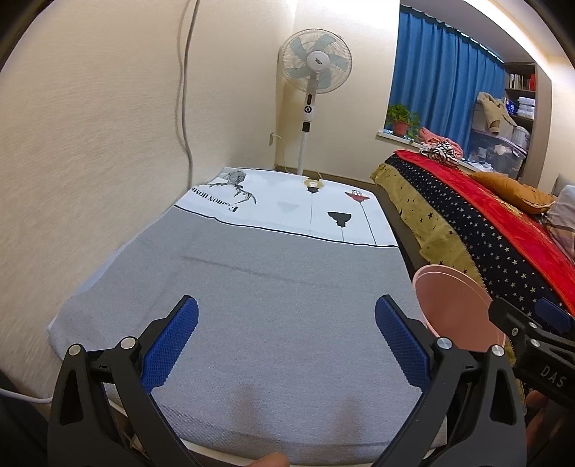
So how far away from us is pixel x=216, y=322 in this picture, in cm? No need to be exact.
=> roughly 24 centimeters
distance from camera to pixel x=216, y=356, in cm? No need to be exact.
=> roughly 20 centimeters
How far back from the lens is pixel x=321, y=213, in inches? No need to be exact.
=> roughly 20 inches
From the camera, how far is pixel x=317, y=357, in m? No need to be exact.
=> roughly 0.21 meters
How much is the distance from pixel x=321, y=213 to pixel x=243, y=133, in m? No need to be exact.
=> roughly 0.51 meters
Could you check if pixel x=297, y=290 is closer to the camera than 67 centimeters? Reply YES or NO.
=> YES
